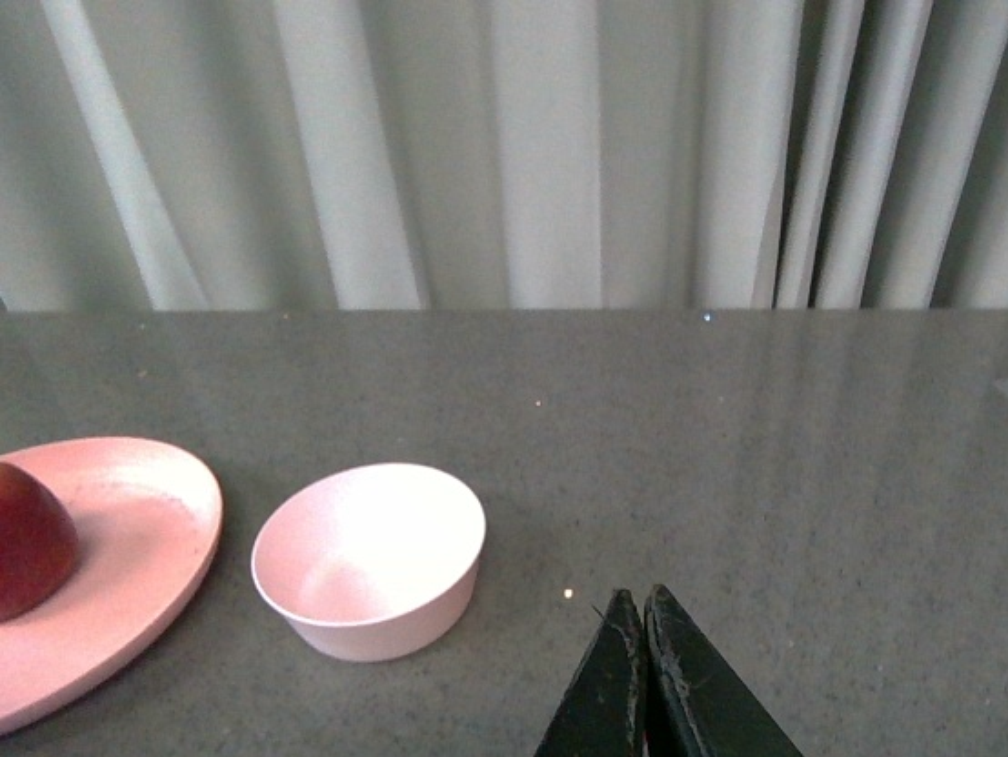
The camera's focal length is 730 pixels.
Width across the bowl, please. (Unit: inches)
4.7
What's nearer the camera in this picture, the plate @ x=142, y=501 or the apple?
apple
